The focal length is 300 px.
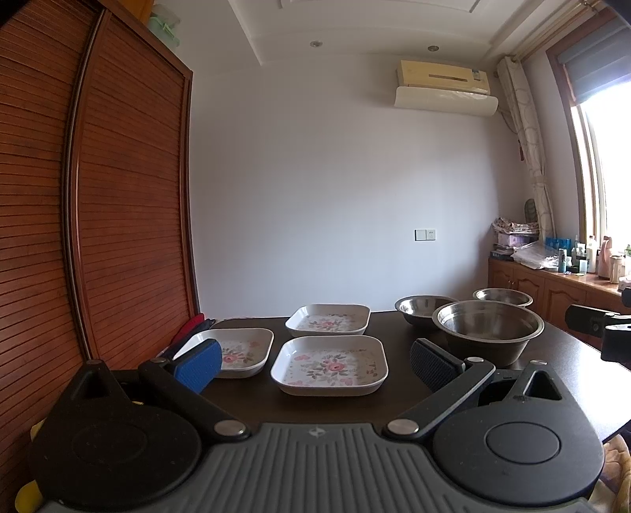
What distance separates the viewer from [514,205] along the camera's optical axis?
2.057 metres

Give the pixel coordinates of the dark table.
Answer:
(568, 355)

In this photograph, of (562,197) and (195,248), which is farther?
(195,248)

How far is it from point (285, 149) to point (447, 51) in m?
1.638

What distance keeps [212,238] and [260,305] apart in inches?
26.52

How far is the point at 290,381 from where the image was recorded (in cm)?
36.3

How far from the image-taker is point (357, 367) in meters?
0.390

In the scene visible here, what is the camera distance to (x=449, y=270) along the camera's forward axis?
2.191m

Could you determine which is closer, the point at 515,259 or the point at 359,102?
the point at 515,259

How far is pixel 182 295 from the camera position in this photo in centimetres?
126.1

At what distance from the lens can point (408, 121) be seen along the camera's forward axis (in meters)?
2.034

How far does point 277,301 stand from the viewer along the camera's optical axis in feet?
7.640

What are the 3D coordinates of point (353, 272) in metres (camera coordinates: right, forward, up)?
(0.264, 2.251, 0.012)

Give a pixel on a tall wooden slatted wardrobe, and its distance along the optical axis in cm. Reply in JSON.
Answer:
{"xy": [79, 217], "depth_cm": 62.1}

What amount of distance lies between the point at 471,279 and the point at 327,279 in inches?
46.64

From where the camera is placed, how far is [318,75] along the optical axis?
202.0 centimetres

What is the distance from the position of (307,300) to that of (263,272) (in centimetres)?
40.9

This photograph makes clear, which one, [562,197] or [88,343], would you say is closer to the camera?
[88,343]

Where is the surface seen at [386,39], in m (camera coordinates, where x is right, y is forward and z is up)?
(0.522, 1.716, 1.829)
